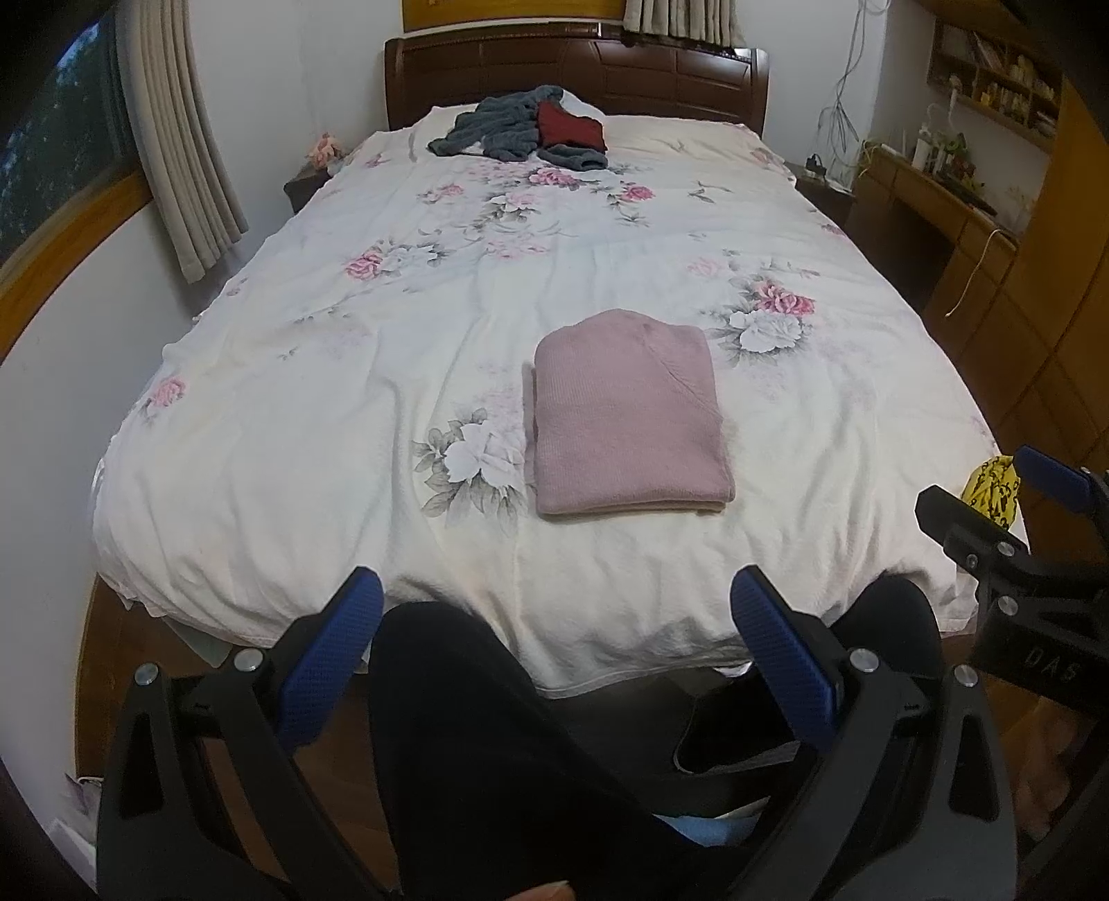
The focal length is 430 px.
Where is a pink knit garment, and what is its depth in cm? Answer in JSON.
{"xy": [624, 416], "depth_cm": 47.6}
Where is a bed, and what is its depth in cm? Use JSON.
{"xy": [292, 389], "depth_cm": 53.4}
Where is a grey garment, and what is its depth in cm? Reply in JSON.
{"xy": [500, 129], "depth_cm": 114.0}
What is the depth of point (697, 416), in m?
0.488
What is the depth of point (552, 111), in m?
1.207
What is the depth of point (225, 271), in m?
1.130
